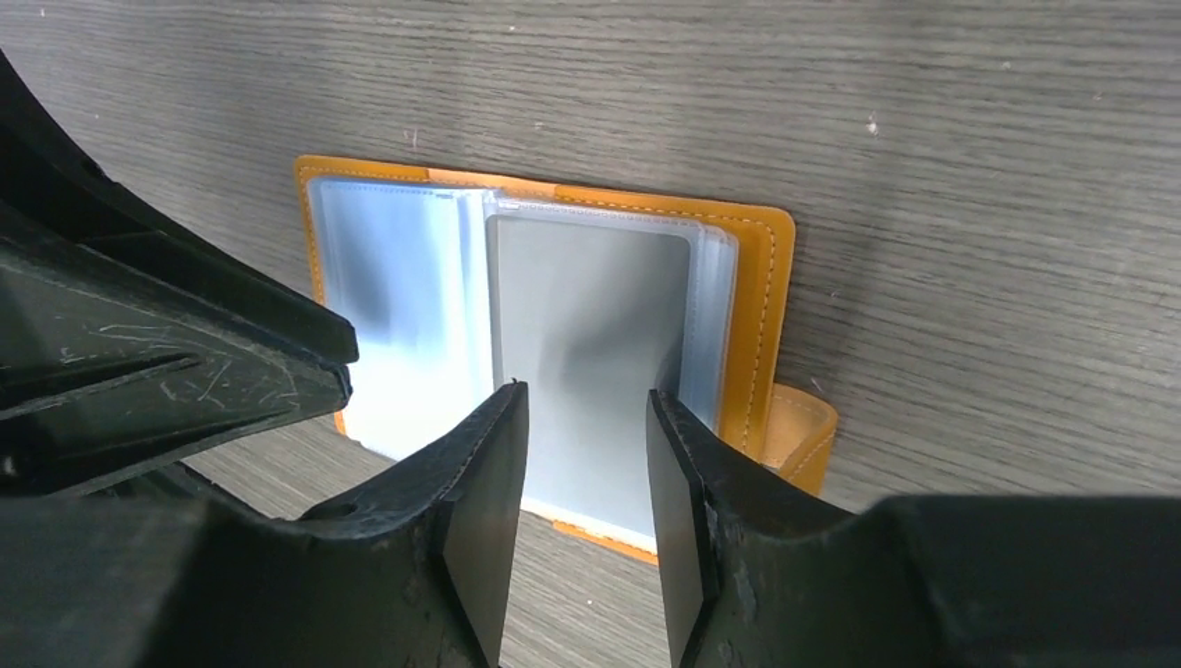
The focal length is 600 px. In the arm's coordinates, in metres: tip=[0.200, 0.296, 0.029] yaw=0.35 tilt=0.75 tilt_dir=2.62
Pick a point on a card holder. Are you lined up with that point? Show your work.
Card holder: pixel (662, 292)
Spot straight below the gripper: (601, 390)
Gap right in the image: about 0.016 m
Gap up in the image: about 0.028 m
Image right, in the arm's axes = (cos(yaw), sin(yaw)) = (cos(0.35), sin(0.35)) = (0.939, 0.343)
Image up, in the arm's axes = (-sin(yaw), cos(yaw)) = (-0.343, 0.939)
Move = gap right * image right + gap up * image up = 0.016 * (0.939, 0.343) + 0.028 * (-0.343, 0.939) = (0.005, 0.032) m
Goal = tip + move = (0.200, 0.296) + (0.005, 0.032) = (0.205, 0.328) m
Distance to move = sqrt(0.005^2 + 0.032^2) = 0.032 m
Lined up (within 0.02 m)? 0.032 >= 0.02, so no
